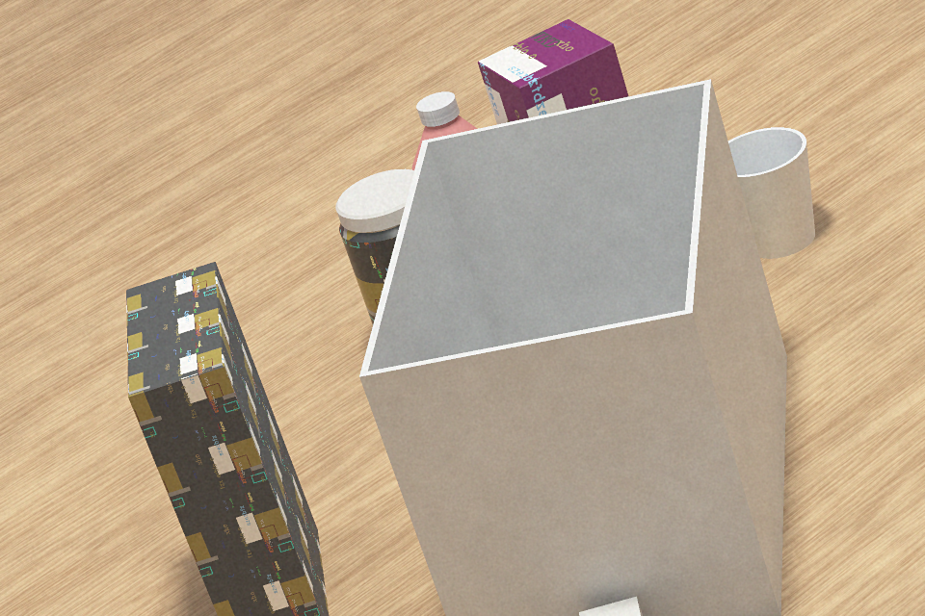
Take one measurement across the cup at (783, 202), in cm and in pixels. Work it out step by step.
Physical size ≈ 9.6 cm
Endpoints: (763, 129), (797, 251)
Size in the image = √((797 − 763)² + (251 − 129)²) = 127 px
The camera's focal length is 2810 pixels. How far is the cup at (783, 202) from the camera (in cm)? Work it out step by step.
Distance from the camera = focal length × physical size / size in the image = 2810 × 9.6 / 127 = 212.4 cm
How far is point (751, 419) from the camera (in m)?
1.731
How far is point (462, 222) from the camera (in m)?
1.919
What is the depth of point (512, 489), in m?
1.668
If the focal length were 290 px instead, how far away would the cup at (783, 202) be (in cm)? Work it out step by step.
Distance from the camera = focal length × physical size / size in the image = 290 × 9.6 / 127 = 21.9 cm
